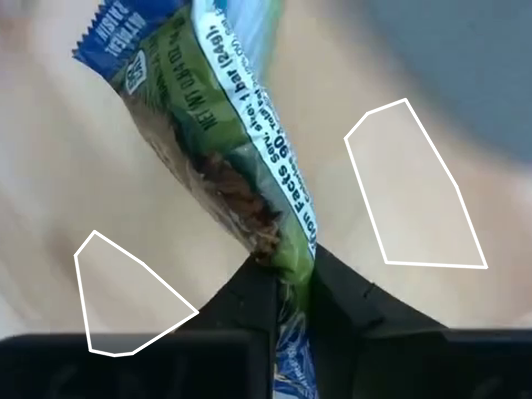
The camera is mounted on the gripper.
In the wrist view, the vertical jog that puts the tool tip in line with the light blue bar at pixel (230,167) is 3.6 cm up.
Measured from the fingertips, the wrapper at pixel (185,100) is 5.9 cm away.
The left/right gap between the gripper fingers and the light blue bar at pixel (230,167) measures 1.7 cm to the left.
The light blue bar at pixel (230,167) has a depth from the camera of 7.3 cm.
